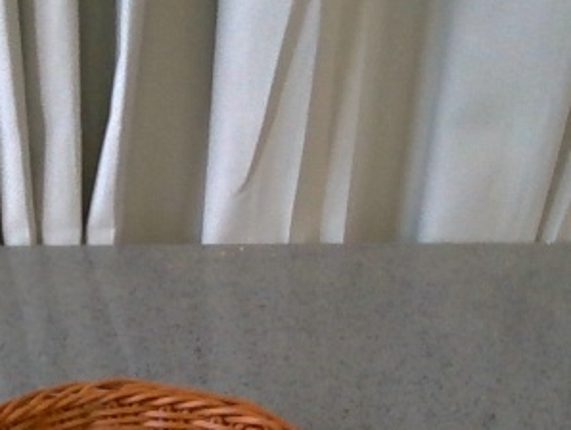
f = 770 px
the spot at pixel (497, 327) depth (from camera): 0.571 meters
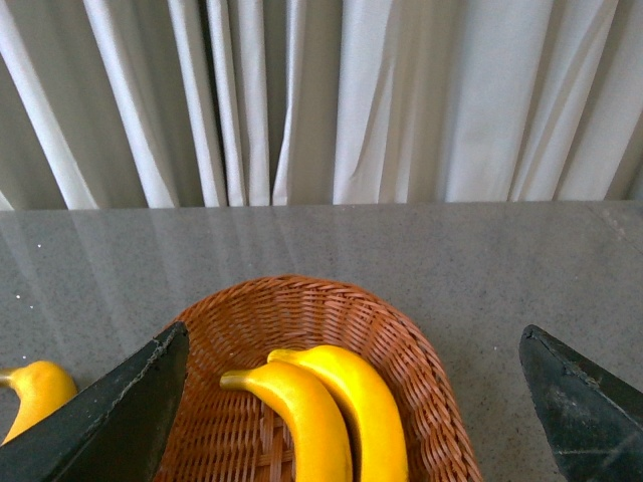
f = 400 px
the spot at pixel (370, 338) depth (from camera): 0.362 meters
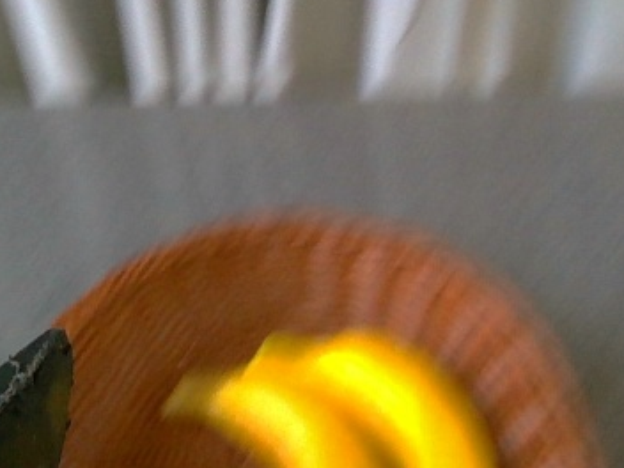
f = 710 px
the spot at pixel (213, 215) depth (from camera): 0.489 meters
